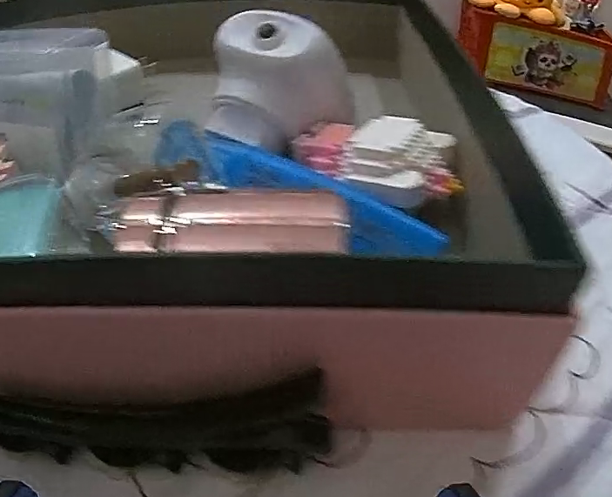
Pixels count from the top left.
> Along the viewing direction, how far away is the pink case @ x=234, y=224?
1. 0.120 m
2. 0.206 m
3. 0.070 m
1
> So how far away from us is pixel x=164, y=407 in this picture?
1. 0.122 m
2. 0.066 m
1
> Which is nearest the camera out of the pink box @ x=138, y=359 and the red tin @ x=548, y=59?
1. the pink box
2. the red tin
1
